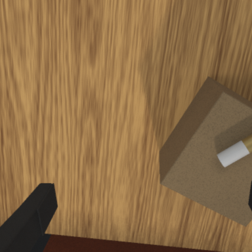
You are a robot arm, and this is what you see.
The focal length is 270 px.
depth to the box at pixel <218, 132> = 26.0 cm.
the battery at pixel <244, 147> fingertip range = 14.6 cm.
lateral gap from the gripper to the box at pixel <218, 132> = 6.4 cm to the right.
